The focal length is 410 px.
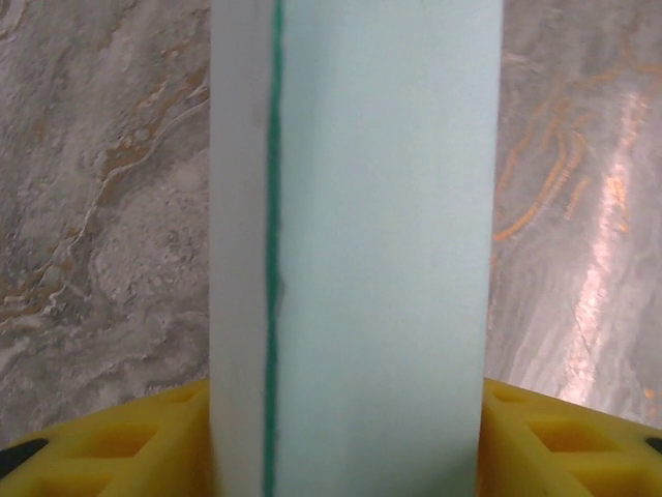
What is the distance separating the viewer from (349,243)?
63mm

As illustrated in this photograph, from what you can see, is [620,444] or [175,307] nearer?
[620,444]

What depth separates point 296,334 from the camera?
0.202 feet

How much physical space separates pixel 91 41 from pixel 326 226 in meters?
0.18

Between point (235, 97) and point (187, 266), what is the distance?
126mm

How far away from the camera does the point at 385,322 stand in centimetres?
6.4

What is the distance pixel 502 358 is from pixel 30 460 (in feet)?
0.51

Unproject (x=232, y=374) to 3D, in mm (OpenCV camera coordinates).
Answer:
(-18, 21, 69)

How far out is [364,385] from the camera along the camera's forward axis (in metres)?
0.06

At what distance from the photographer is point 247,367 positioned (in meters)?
0.07

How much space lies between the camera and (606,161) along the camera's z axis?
0.521 feet

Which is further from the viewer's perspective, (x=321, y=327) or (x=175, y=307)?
(x=175, y=307)

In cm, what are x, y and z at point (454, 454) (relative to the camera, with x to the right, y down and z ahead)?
(2.0, 3.5, 6.8)

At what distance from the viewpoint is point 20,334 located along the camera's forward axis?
187mm

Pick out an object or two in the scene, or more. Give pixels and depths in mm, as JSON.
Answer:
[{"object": "paper box", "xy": [383, 207], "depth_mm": 63}]

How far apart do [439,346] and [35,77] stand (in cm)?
21.3

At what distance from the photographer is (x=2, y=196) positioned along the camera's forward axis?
0.18 meters

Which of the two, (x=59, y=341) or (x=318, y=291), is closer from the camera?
(x=318, y=291)
